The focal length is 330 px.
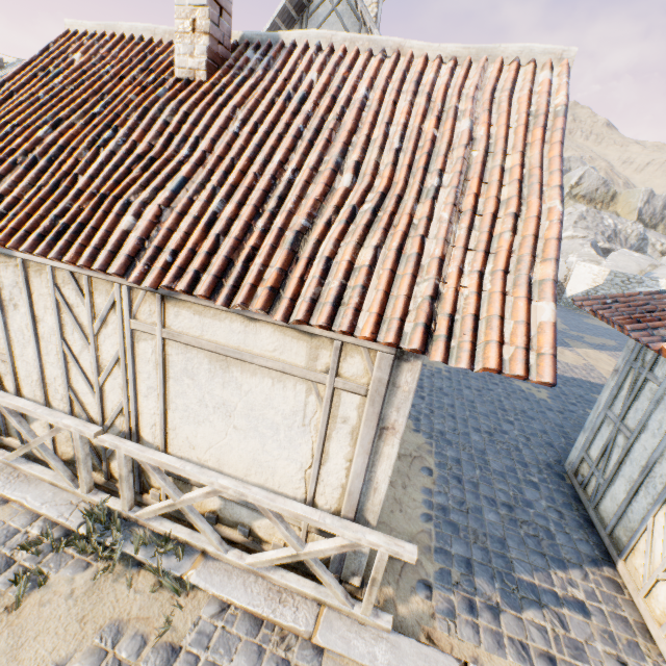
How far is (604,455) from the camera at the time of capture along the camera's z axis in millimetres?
5320

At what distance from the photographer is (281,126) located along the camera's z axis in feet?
12.7

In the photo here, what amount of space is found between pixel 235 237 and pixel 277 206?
22.0 inches

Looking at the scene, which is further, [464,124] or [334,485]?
[464,124]

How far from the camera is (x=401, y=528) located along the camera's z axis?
452 centimetres

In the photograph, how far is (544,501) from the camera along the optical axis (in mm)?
5422

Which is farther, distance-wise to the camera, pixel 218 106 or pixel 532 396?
pixel 532 396

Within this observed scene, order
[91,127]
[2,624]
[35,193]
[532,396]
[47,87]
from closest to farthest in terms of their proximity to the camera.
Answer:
[2,624] < [35,193] < [91,127] < [47,87] < [532,396]

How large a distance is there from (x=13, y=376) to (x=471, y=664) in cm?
607

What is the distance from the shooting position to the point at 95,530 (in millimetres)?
3680

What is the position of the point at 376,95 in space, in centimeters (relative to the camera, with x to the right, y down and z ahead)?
(52, -288, 403)

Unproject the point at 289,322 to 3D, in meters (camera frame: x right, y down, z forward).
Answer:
(-0.36, -0.09, 2.79)

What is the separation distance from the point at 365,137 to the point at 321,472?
361 cm

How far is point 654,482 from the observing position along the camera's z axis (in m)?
4.26

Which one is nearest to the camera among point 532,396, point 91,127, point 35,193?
point 35,193

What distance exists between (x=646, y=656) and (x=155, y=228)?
6.82 m

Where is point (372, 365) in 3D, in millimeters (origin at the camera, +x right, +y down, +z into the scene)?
(331, 278, 2828)

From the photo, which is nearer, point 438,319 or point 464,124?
point 438,319

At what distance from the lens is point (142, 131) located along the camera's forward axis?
13.4 ft

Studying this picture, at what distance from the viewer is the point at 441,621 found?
3531 mm

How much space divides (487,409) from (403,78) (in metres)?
6.86

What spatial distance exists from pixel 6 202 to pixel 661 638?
28.3ft

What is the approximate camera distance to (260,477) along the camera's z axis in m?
3.58
